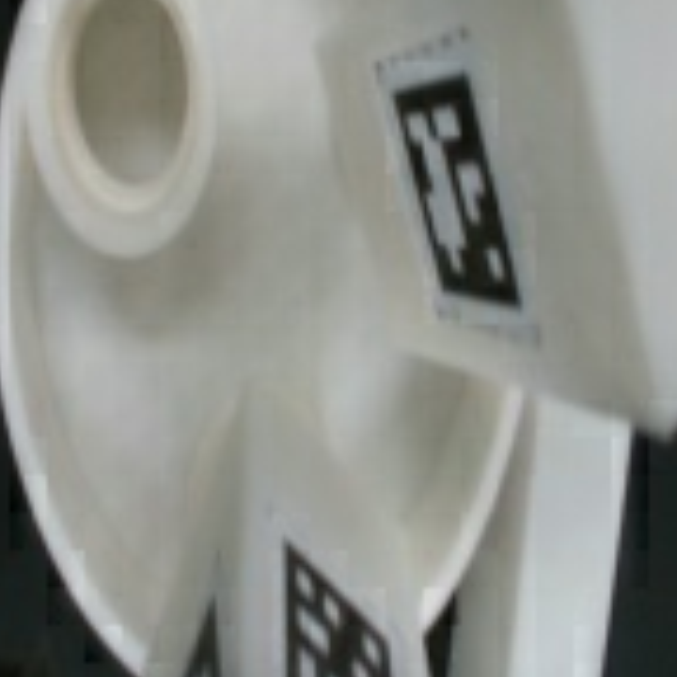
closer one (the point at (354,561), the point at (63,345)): the point at (354,561)
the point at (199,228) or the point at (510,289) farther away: the point at (199,228)
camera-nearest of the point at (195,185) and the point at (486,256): the point at (486,256)
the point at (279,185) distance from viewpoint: 155 millimetres
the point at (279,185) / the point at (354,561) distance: 53 millimetres
